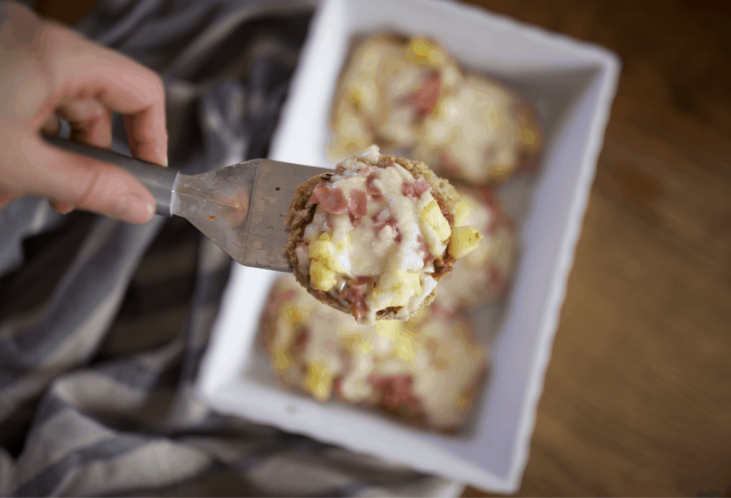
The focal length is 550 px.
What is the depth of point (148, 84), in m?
0.355
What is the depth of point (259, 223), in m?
0.316
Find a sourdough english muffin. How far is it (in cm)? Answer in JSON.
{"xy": [376, 236], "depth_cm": 28.9}
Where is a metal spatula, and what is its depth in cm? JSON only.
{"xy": [221, 202], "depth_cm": 31.5}
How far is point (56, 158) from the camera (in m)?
0.291
